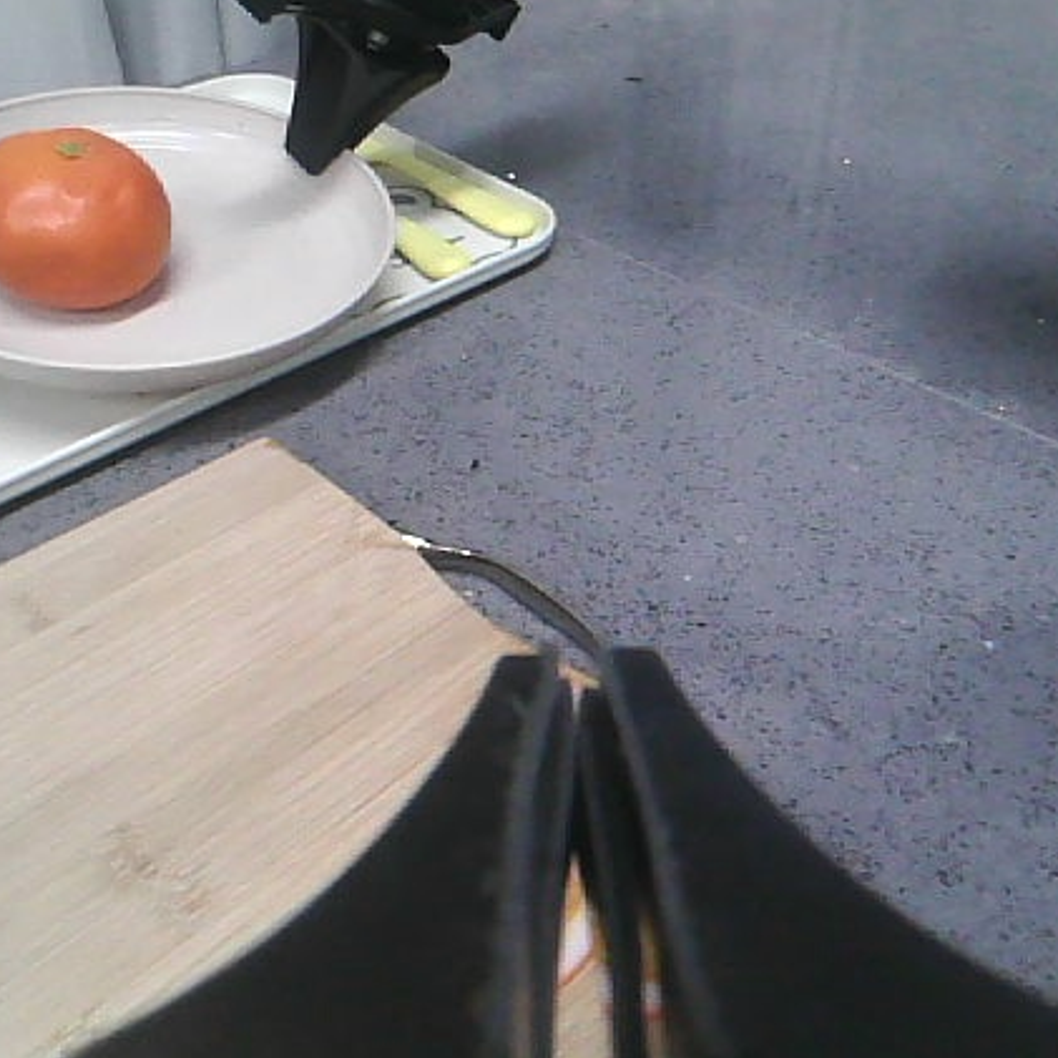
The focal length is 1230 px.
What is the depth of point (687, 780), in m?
0.09
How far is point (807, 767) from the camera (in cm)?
33.8
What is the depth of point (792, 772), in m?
0.34
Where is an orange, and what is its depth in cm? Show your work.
Pixel: (61, 209)
Edge pixels: (65, 129), (65, 307)
Size in pixels = 307 − 129 = 178 px
Physical size ≈ 7.0 cm
Depth = focal length × physical size ÷ size in pixels = 1230 × 7.0 ÷ 178 = 48.4 cm
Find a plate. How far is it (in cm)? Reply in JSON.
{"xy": [280, 250], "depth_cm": 54.4}
